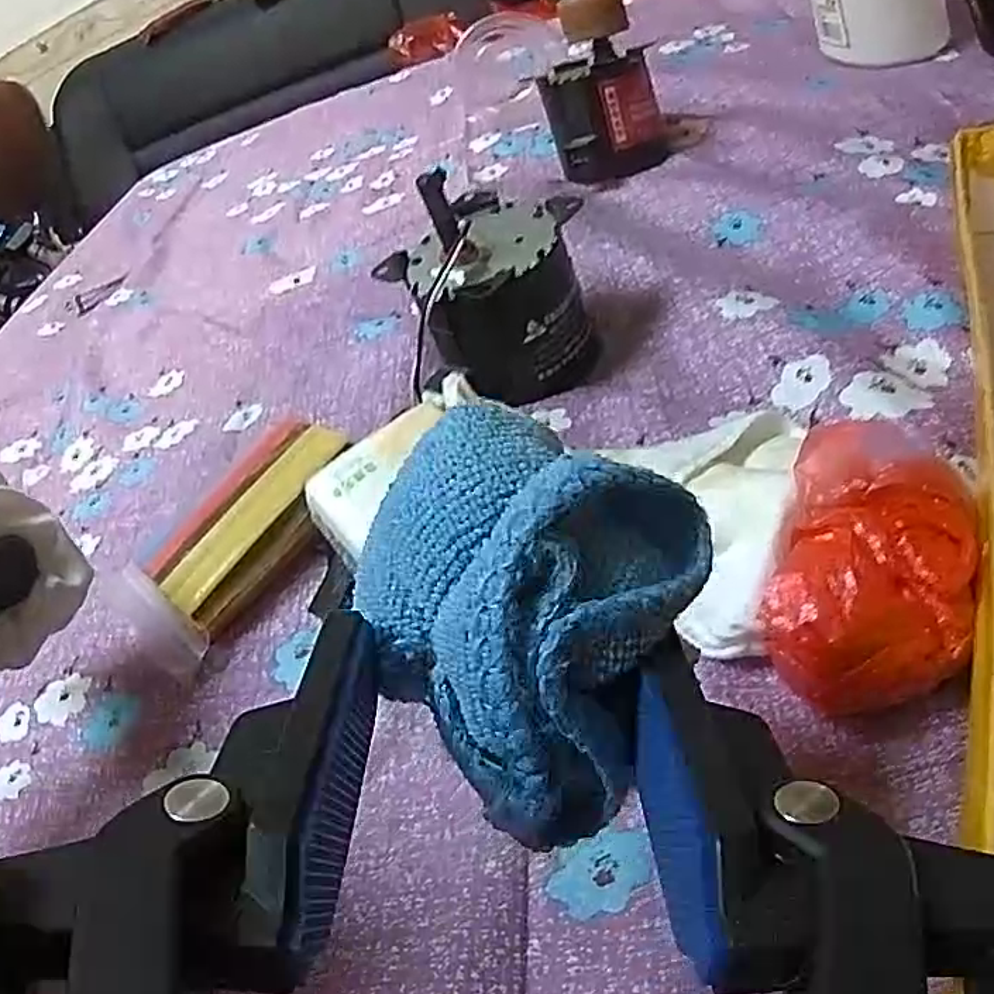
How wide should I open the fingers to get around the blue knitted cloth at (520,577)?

~0.040 m

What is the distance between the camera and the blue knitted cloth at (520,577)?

~0.106 m

